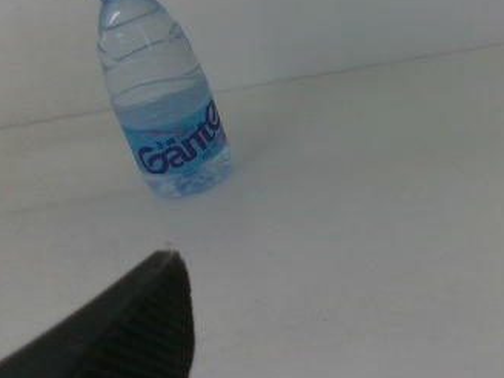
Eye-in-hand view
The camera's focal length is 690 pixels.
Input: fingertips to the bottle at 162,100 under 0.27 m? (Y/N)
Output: N
